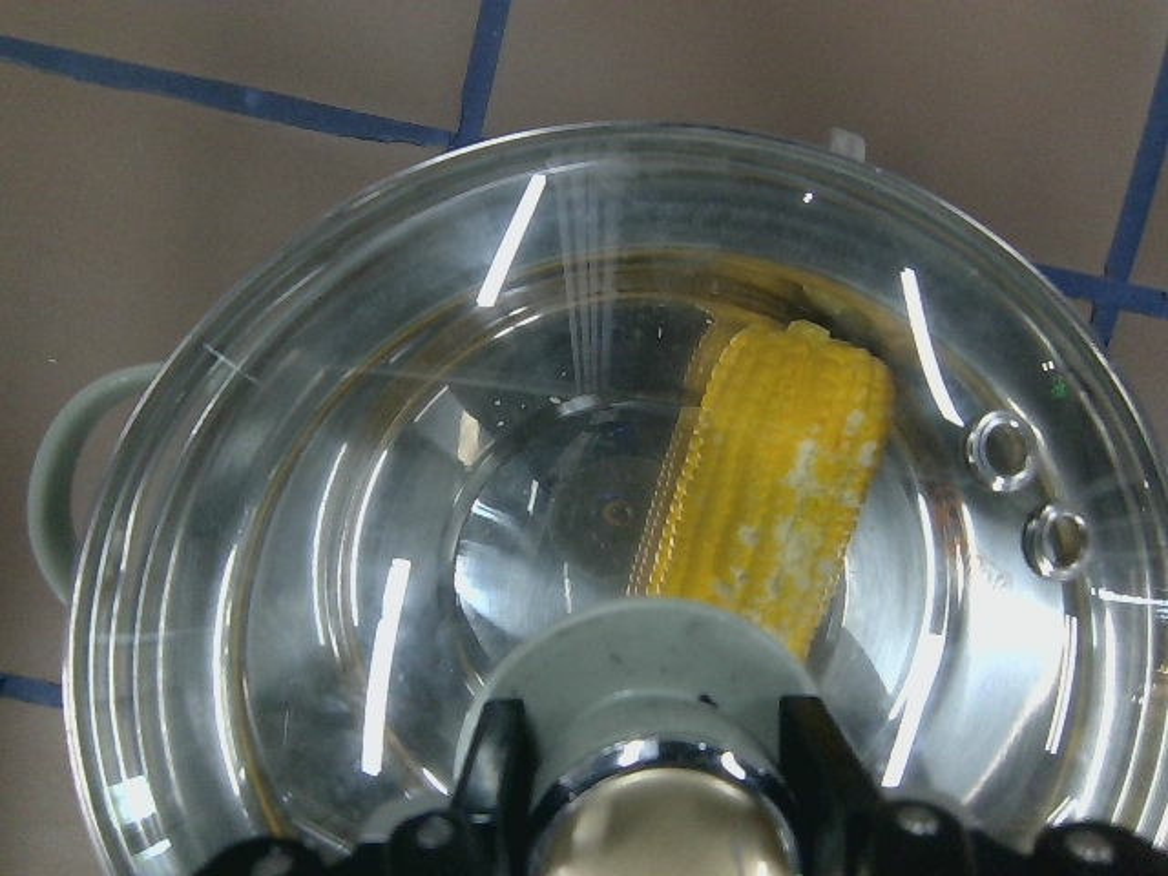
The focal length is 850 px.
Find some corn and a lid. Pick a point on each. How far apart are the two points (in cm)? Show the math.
Corn: pixel (769, 473), depth ≈ 22.5 cm
Lid: pixel (371, 475), depth ≈ 22.2 cm
Offset in the image plane ≈ 10.5 cm
Depth offset = 22.5 − 22.2 = 0.3 cm
Distance = √(offset in the image plane² + depth offset²) = √(10.5² + 0.3²) = 10.5 cm
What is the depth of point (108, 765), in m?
0.181
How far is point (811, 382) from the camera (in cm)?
22.1
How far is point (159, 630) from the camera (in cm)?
18.7
